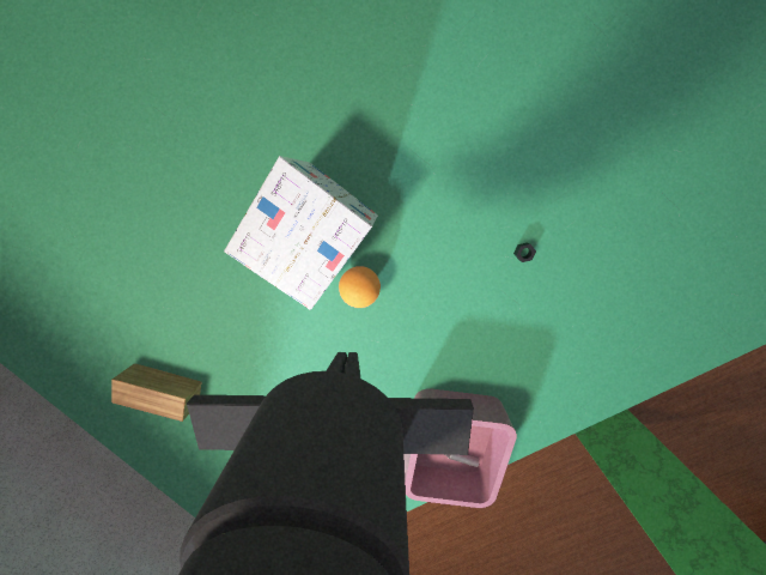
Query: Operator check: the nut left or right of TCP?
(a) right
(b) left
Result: a
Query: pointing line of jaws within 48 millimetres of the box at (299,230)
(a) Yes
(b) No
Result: b
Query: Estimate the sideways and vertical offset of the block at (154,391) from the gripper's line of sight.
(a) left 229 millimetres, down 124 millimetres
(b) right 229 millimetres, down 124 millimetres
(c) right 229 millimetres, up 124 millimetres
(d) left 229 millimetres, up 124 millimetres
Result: a
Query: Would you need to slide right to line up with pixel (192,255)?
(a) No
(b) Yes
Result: a
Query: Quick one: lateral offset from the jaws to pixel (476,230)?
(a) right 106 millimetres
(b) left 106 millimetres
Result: a
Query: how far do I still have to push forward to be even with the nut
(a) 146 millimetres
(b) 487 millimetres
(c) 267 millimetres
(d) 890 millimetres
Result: a
